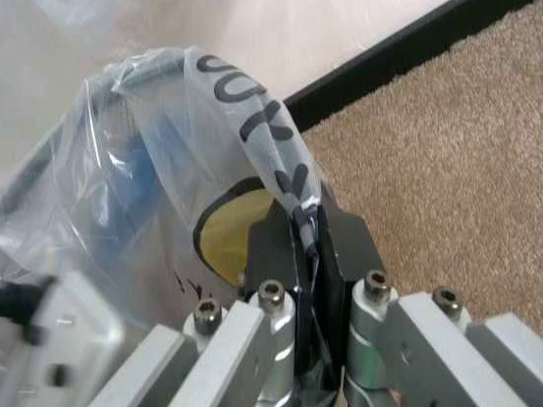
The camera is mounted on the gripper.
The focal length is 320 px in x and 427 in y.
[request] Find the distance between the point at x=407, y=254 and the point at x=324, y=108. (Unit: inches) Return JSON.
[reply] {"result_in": 7.5}
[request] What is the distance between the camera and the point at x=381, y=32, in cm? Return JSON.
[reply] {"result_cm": 38.8}
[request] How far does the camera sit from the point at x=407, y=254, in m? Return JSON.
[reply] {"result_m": 0.351}
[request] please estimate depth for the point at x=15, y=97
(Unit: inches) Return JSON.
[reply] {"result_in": 15.3}
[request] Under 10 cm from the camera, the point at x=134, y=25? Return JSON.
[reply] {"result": false}
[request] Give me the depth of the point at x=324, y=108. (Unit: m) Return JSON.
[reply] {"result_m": 0.453}
